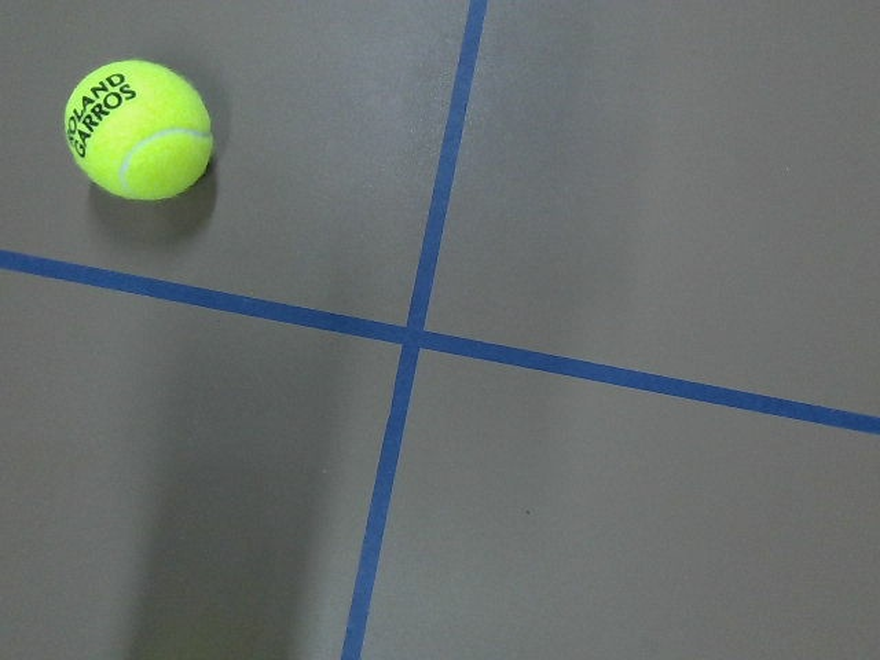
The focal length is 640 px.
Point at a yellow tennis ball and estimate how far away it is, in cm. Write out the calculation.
Position in the image: (135, 120)
Edges: (138, 61), (138, 198)
Size in pixels = 198 - 61 = 137 px
Real size ≈ 6.5 cm
Distance from the camera = focal length * real size / size in pixels = 640 * 6.5 / 137 = 30.4 cm
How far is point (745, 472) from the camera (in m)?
0.36
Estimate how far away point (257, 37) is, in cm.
36.8
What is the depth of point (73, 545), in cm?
33.6
